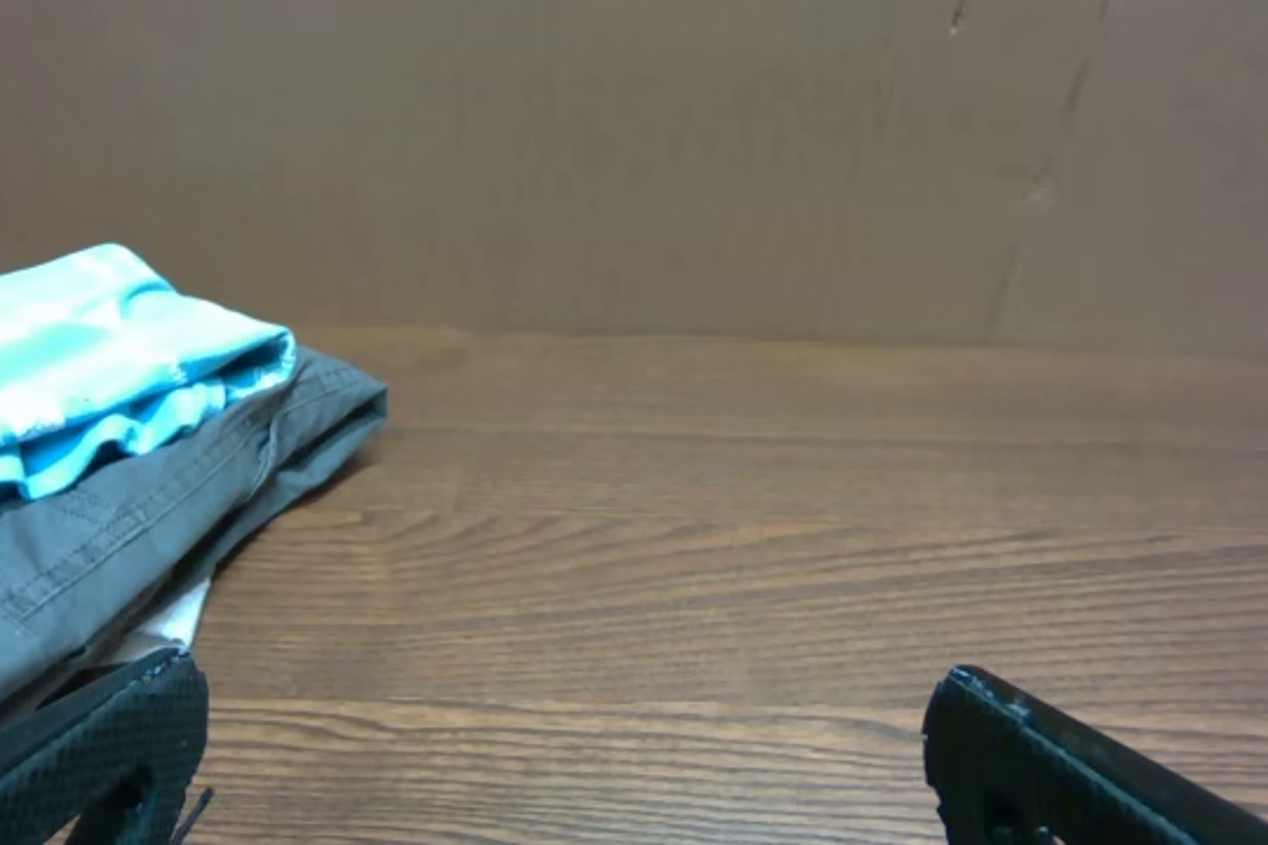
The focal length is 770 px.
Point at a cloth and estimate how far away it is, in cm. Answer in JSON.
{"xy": [10, 599], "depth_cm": 25.1}
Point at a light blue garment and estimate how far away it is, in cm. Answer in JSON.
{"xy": [15, 372], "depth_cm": 31.6}
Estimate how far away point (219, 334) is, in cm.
35.8
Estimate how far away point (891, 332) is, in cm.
62.1
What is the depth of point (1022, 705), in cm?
7.9
